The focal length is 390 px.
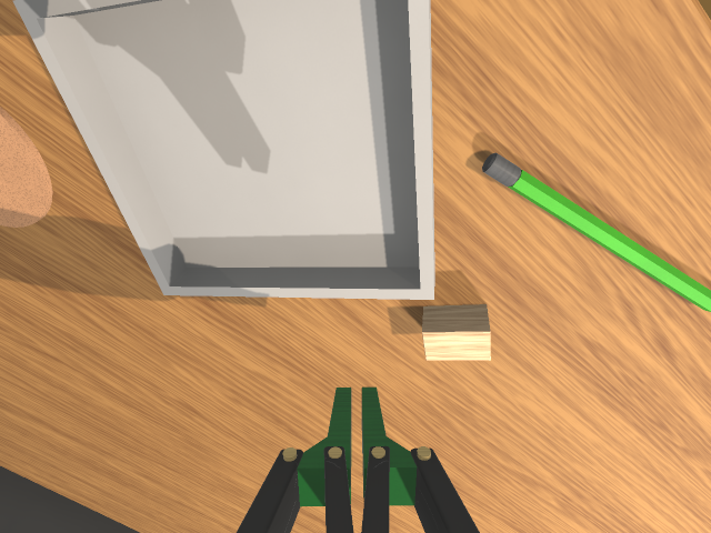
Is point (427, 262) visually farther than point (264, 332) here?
No

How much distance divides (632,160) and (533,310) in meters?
0.09

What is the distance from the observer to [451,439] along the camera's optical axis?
1.002 feet

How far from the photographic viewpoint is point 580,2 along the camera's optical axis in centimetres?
14.0

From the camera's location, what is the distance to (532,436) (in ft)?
0.94

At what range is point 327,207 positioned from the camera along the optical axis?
20.3 centimetres

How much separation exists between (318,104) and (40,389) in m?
0.40

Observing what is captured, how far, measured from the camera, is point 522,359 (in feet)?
0.80

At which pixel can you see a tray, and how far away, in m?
(258, 138), 0.188 m

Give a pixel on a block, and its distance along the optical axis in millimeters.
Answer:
(457, 333), 211 millimeters

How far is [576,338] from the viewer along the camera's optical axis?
227 mm

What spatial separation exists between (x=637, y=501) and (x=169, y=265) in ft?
1.27

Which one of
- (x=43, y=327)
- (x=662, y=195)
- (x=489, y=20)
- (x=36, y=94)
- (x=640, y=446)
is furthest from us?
(x=43, y=327)

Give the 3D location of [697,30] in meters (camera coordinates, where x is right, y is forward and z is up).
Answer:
(0.121, 0.139, 0.084)

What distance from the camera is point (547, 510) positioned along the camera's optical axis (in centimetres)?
34.0

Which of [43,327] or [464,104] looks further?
[43,327]

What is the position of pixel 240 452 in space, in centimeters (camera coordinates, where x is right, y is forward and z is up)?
(-11.1, 38.0, -18.0)

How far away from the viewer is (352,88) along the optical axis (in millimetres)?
168

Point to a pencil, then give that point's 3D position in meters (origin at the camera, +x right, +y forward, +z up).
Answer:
(596, 230), at (0.109, 0.178, 0.016)

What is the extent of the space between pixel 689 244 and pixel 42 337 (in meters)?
0.45
